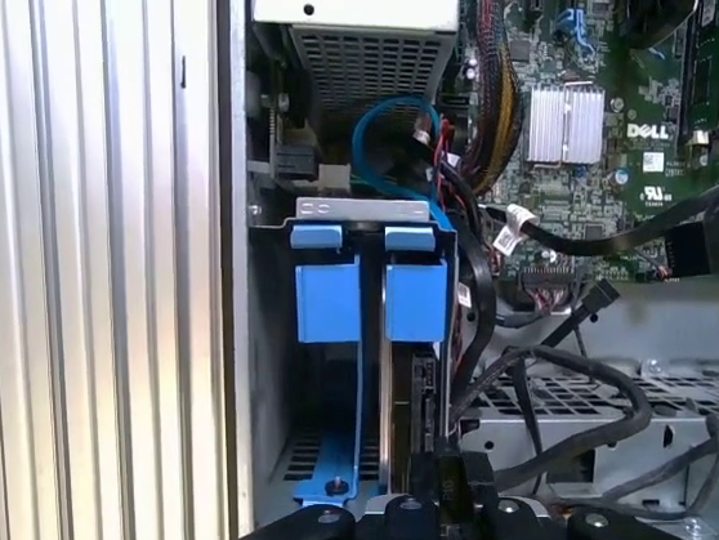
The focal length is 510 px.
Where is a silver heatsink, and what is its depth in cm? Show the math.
Location: (565, 129)
Edges: (564, 162), (567, 85)
Span in the image = sqrt((567 - 564)**2 + (162 - 85)**2) = 77 px
Real span ~ 4.4 cm
Depth = focal length * real span / span in the image = 510 * 4.4 / 77 = 29.1 cm
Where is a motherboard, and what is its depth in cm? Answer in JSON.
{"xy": [673, 123], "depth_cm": 30.7}
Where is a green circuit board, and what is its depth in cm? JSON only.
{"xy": [642, 174], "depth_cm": 31.0}
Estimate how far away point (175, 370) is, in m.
0.323
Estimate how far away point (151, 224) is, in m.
0.312
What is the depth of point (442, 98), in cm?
29.1
